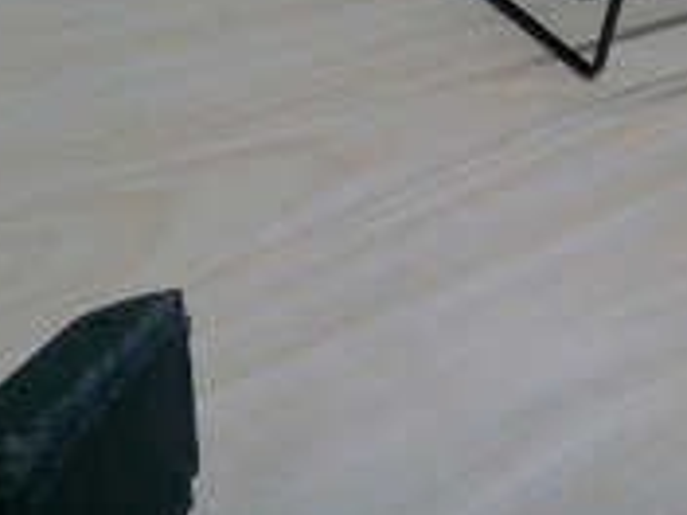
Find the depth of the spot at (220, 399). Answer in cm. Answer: 19
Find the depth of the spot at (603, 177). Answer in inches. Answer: 10
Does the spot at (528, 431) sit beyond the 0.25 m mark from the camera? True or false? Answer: false
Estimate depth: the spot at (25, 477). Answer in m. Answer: 0.07
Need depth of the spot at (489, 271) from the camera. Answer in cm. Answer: 22
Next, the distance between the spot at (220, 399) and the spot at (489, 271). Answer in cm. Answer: 8
